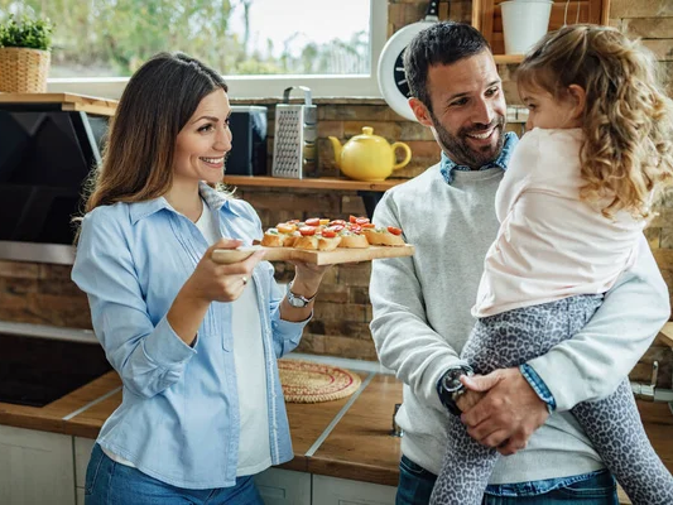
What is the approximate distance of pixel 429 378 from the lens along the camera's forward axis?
1.25 meters

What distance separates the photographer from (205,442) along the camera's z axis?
1.43 m

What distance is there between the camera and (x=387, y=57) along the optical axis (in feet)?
6.72

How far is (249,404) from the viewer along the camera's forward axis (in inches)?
60.0

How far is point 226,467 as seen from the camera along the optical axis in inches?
57.5

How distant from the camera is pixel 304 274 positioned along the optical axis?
1.53m

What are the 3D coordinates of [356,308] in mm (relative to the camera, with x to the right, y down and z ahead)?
(69, 192, 2408)

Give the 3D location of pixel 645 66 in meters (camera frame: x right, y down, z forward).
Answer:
(0.51, -0.31, 1.16)

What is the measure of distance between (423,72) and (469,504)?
843 millimetres

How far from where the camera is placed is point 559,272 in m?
1.18

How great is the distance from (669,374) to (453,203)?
113 centimetres

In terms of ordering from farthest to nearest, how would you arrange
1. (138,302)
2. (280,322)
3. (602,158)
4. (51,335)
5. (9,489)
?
(51,335)
(9,489)
(280,322)
(138,302)
(602,158)

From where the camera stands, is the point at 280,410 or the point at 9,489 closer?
the point at 280,410

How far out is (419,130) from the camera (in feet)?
7.37

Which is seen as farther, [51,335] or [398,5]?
[51,335]

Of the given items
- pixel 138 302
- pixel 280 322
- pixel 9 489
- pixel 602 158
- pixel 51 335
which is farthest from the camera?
pixel 51 335

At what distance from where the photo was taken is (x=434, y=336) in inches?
52.9

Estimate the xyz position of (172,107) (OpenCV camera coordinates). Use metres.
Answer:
(-0.33, -0.29, 1.42)

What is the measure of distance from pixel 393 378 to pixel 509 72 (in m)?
1.03

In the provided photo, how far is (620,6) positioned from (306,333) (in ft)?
4.67

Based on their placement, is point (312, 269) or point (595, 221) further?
point (312, 269)

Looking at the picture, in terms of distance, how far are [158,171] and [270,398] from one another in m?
0.55

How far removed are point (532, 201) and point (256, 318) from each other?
0.68m
